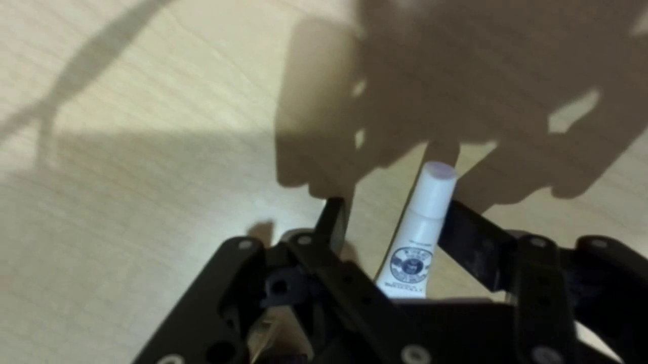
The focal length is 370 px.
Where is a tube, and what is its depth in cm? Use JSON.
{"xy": [420, 233], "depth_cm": 14.4}
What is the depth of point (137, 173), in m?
0.161
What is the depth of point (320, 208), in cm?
16.4
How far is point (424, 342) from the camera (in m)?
0.073
